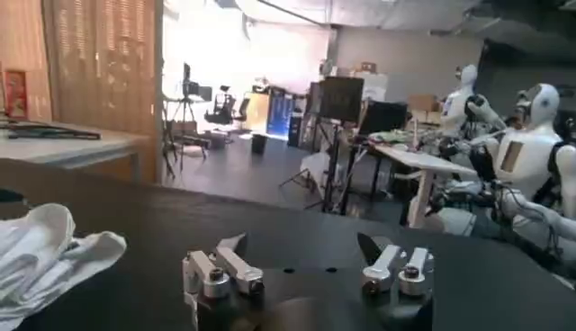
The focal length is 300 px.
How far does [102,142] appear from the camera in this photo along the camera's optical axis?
42.05 inches

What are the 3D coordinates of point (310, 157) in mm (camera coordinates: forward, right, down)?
(3431, 227, -152)

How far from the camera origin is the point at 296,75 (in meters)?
6.757

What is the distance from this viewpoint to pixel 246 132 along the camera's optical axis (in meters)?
6.996

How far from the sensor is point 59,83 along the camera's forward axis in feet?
4.656

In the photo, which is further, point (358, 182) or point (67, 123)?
point (358, 182)

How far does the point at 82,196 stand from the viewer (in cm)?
56.9

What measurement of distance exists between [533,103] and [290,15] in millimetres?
5922

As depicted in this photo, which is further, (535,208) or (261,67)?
(261,67)

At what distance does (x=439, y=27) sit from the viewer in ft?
20.857

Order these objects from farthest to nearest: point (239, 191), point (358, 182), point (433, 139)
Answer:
point (358, 182) → point (239, 191) → point (433, 139)

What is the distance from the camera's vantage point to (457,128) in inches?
100.48

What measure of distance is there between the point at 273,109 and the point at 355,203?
4.293 meters

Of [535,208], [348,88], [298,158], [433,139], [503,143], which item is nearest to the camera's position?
[535,208]

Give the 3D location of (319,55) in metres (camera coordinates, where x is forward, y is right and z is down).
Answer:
(6.658, 0.625, -2.592)

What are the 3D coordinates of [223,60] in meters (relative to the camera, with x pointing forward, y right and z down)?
(6.576, -1.497, -2.443)

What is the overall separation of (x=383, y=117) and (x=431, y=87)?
12.688 feet

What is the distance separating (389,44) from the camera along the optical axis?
6.624m

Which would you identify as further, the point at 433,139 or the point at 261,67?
the point at 261,67

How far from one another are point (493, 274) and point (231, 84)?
6.802 meters

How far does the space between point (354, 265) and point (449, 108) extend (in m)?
2.550

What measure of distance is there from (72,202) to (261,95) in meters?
6.575

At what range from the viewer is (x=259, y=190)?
3.324 meters
